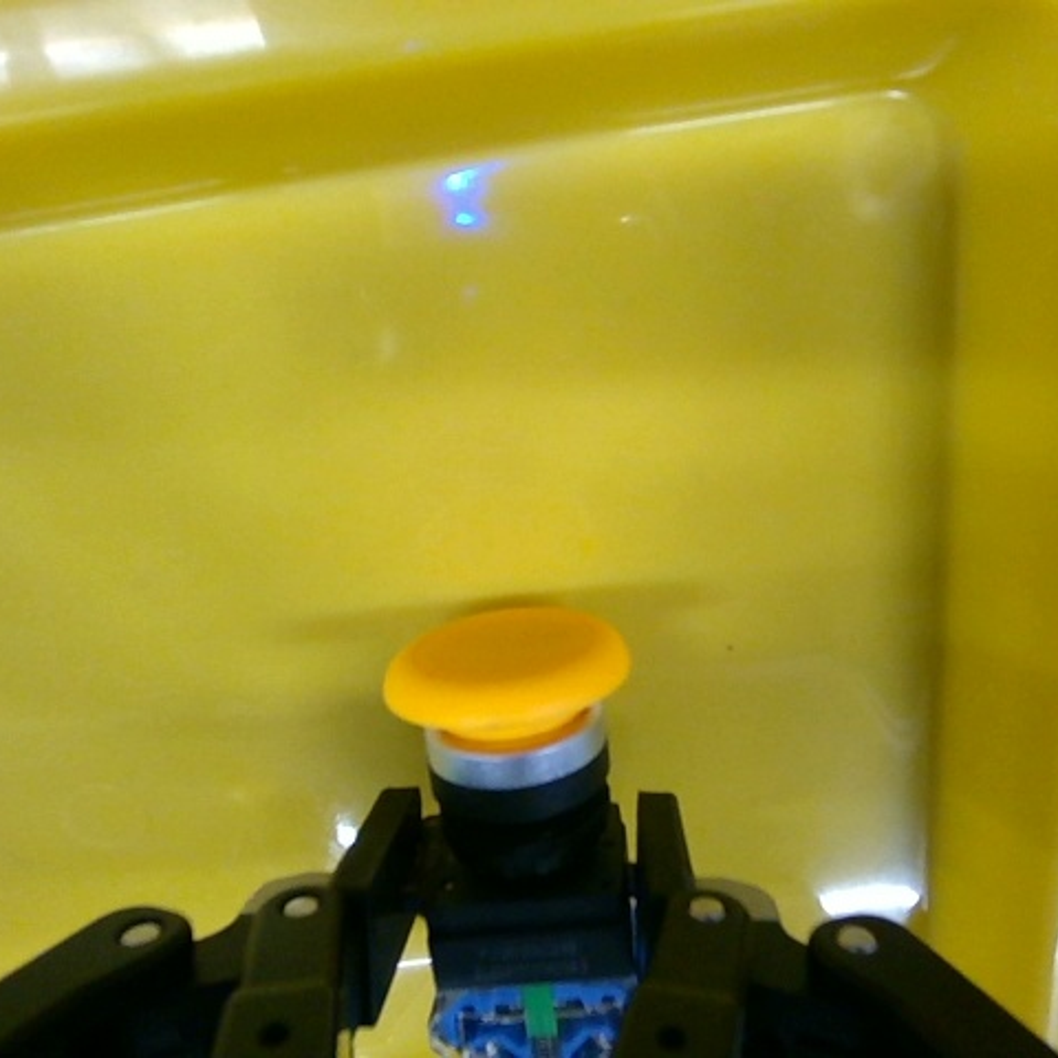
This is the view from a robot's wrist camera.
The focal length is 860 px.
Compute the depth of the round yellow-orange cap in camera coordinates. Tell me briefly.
Close to 13 cm.
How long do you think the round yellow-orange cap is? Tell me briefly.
I make the round yellow-orange cap about 4 cm.
